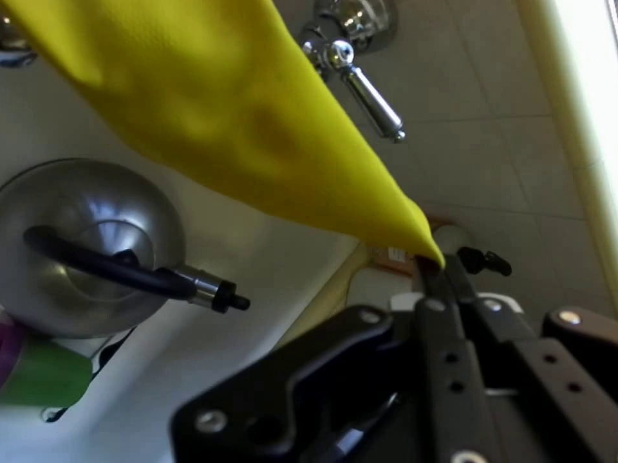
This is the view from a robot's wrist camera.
Prompt: Which of the two, point [439, 316] or point [184, 320], is further from the camera? Tell me briefly.
Response: Measured from the camera, the farther of point [439, 316] and point [184, 320] is point [184, 320].

Prompt: Which one is farther, camera-wise: point [364, 98] or point [382, 38]? Tell me briefly.
Response: Depth comparison of point [364, 98] and point [382, 38]: the farther is point [382, 38].

Prompt: Would you say point [492, 95] sits under 0.8 m away from the camera?
Response: Yep

